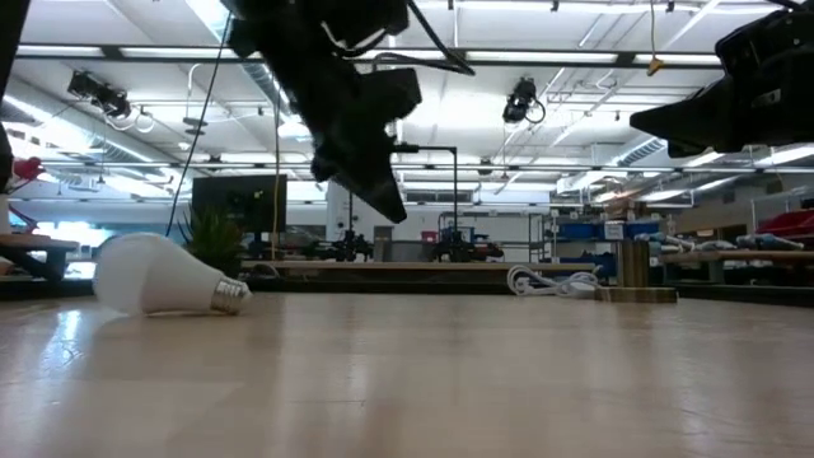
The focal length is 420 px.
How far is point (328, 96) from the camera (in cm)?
35.0
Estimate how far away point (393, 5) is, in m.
0.358
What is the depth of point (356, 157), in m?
0.346
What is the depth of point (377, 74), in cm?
37.0
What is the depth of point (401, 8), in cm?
36.4
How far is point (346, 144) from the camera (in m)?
0.301
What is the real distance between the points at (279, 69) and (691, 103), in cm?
37.2
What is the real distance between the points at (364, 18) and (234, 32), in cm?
11.0
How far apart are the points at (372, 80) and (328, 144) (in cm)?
7.0
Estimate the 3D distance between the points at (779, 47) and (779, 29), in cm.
1.4
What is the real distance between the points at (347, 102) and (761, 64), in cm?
32.9
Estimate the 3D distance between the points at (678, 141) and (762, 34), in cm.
10.5
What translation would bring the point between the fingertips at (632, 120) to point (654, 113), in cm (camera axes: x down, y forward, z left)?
-0.3, -1.3, -1.4
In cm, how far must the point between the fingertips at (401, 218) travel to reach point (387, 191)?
3.1
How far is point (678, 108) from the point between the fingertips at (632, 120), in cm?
3.8
